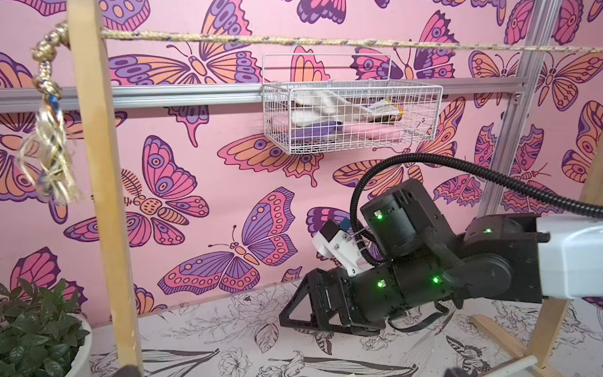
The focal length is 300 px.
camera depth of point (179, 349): 509 mm.
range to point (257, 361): 494 mm.
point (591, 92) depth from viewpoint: 670 mm.
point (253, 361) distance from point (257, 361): 8 mm.
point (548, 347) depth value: 475 mm.
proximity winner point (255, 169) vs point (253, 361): Point (253, 361).
